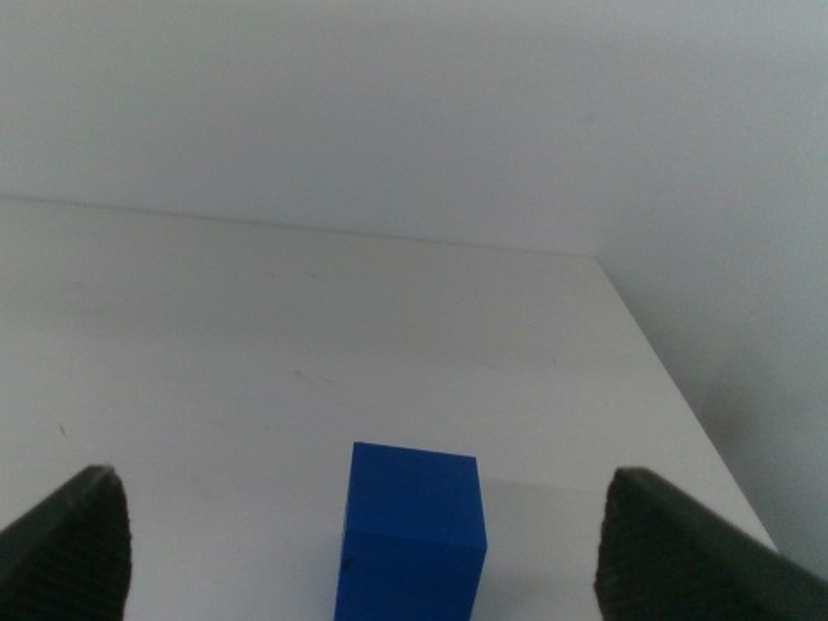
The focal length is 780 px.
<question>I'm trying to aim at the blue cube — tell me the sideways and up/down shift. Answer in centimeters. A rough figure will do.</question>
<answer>2 centimetres to the right, 9 centimetres down.</answer>
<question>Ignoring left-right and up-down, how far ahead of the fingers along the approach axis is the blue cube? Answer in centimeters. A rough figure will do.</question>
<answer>12 centimetres.</answer>
